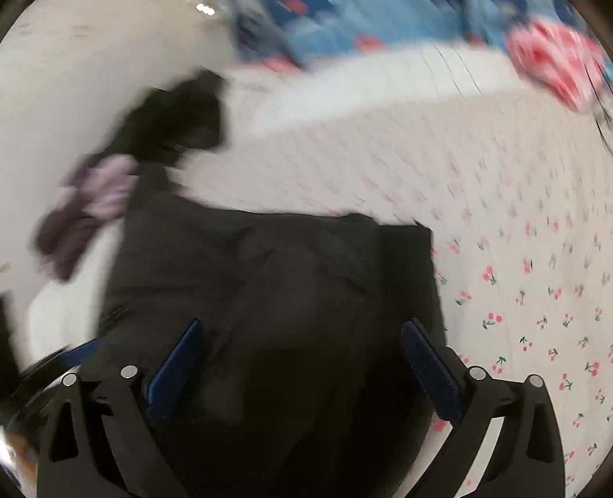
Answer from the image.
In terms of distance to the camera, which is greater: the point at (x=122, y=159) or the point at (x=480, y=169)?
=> The point at (x=122, y=159)
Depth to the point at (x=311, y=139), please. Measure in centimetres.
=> 42.4 cm
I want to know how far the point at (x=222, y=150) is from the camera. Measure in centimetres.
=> 58.7 cm
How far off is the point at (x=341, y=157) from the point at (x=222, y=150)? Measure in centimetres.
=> 38.7 cm
